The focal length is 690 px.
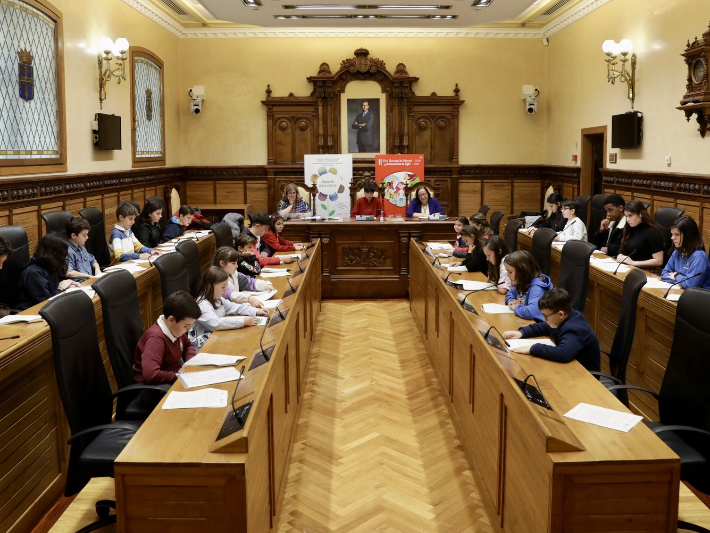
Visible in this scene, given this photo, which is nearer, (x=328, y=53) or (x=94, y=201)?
(x=94, y=201)

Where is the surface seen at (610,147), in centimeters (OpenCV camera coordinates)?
(383, -179, 1021)

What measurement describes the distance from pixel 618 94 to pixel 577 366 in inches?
298

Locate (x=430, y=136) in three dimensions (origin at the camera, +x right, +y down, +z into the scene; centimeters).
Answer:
(148, -255, 1342)

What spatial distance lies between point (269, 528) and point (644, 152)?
310 inches

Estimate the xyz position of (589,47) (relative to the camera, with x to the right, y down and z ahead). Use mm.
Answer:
(3775, -3515, 10968)

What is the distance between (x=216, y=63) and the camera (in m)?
13.3

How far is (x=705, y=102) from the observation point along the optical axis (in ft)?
23.8

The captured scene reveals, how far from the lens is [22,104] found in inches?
284

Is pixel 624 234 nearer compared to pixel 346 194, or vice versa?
pixel 624 234

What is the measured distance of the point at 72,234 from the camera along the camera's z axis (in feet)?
19.6

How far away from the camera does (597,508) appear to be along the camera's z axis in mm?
2385

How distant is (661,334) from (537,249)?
195cm

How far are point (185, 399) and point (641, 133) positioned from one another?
8.08 metres

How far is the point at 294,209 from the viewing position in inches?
405

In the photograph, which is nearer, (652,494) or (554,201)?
(652,494)

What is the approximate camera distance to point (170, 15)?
12.3 meters

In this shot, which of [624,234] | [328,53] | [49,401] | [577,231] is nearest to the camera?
[49,401]

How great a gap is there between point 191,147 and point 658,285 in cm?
1051

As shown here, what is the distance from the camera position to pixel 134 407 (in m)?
3.50

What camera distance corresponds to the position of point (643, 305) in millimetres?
4750

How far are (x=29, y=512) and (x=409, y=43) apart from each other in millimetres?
11525

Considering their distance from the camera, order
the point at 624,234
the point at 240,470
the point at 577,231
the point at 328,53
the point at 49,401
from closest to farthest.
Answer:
the point at 240,470 → the point at 49,401 → the point at 624,234 → the point at 577,231 → the point at 328,53
